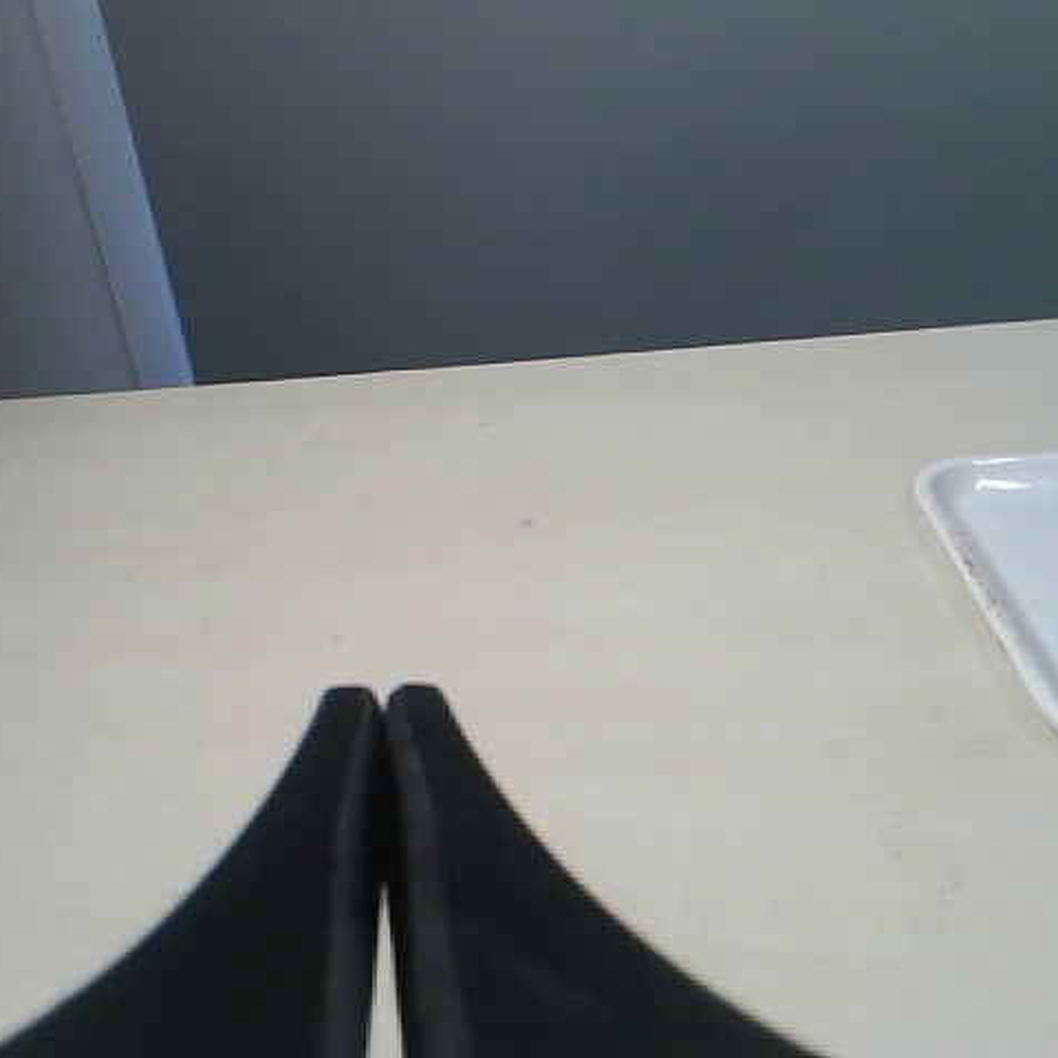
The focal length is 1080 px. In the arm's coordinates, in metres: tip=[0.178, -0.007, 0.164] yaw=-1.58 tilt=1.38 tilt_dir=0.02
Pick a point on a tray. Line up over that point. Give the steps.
Tray: at (1012, 563)
Going straight down, the gripper lands: below the picture
Gap right in the picture: about 0.241 m
Gap up in the picture: about 0.283 m
Picture right, in the arm's axes = (cos(yaw), sin(yaw)) = (cos(-1.58), sin(-1.58)) = (-0.009, -1.000)
Picture up, in the arm's axes = (-sin(yaw), cos(yaw)) = (1.000, -0.009)
Move = gap right * picture right + gap up * picture up = 0.241 * (-0.009, -1.000) + 0.283 * (1.000, -0.009) = (0.281, -0.244) m
Target = tip + move = (0.178, -0.007) + (0.281, -0.244) = (0.459, -0.251) m
Length of the move = sqrt(0.281^2 + (-0.244)^2) = 0.372 m
Lined up to begin with (within 0.02 m)? 0.372 >= 0.02, so no
